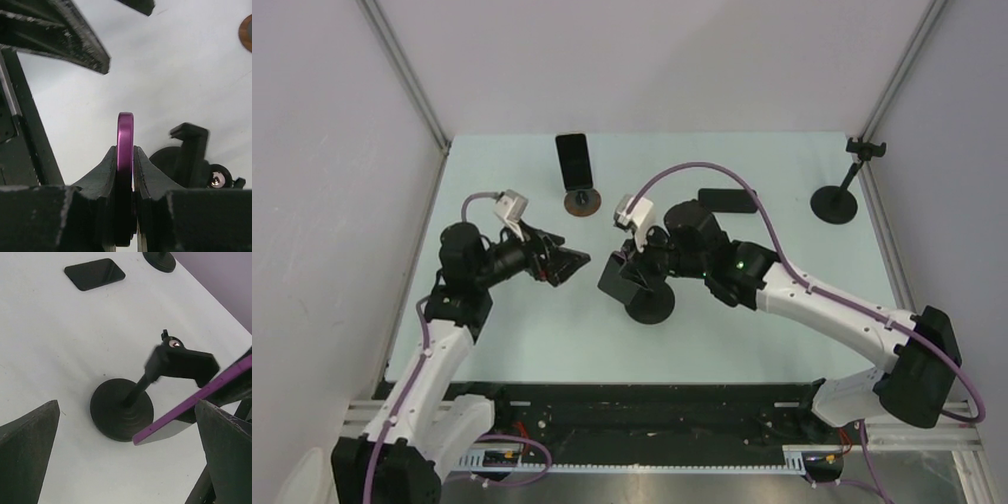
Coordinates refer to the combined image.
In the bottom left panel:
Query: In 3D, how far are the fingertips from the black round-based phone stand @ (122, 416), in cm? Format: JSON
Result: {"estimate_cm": 24.4}
